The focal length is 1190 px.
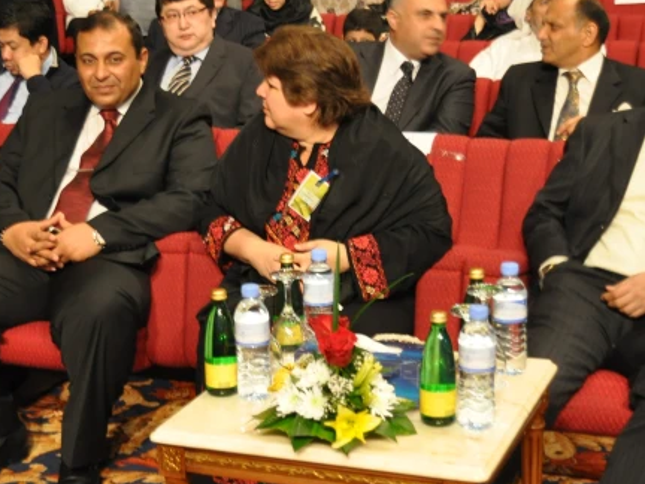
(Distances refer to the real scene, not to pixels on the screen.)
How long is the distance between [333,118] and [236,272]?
0.48m

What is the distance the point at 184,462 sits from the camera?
215 cm

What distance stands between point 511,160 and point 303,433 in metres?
1.51

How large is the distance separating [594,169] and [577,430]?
71 centimetres

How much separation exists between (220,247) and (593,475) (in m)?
1.17

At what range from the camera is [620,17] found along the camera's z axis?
6.28m

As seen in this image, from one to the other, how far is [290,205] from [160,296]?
52cm

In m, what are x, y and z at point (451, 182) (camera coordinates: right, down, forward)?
(0.36, -0.16, 3.35)

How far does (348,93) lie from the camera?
2993 millimetres

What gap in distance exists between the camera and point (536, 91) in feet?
13.5

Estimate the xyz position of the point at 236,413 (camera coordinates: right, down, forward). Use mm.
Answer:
(-162, 322, 2228)

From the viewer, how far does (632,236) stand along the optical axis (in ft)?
10.1

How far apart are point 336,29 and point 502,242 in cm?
319

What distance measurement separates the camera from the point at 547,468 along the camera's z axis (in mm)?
3241

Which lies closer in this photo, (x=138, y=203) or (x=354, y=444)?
(x=354, y=444)

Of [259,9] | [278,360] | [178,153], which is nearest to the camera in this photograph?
[278,360]

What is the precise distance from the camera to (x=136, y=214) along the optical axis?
10.8ft

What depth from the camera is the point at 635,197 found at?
3.10m

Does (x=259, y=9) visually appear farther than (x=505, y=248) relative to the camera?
Yes

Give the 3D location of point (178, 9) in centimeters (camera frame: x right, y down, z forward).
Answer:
(-54, -87, 444)

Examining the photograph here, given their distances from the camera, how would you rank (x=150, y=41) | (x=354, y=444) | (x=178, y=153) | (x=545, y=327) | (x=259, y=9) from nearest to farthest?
(x=354, y=444) → (x=545, y=327) → (x=178, y=153) → (x=150, y=41) → (x=259, y=9)

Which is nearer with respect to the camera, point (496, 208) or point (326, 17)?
point (496, 208)

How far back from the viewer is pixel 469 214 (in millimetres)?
3332
